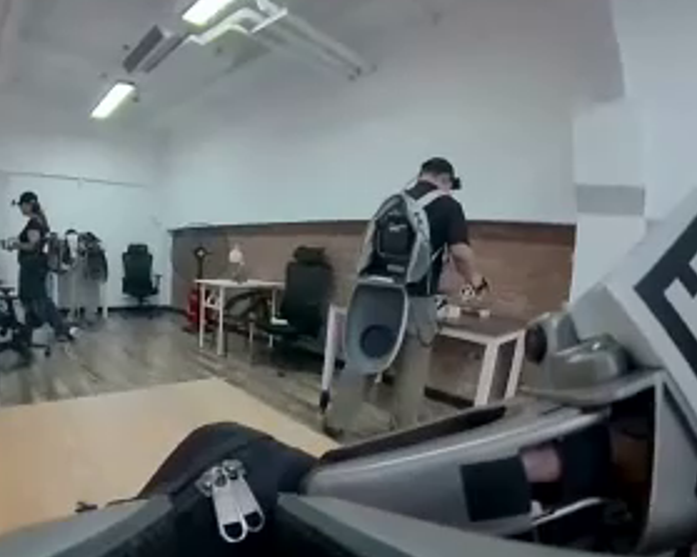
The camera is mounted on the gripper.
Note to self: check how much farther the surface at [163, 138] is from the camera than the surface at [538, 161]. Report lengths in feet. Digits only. 8
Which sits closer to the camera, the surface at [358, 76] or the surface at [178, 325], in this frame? surface at [358, 76]
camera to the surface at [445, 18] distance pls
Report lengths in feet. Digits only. 9
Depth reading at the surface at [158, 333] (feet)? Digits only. 13
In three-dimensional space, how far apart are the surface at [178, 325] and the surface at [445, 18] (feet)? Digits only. 14
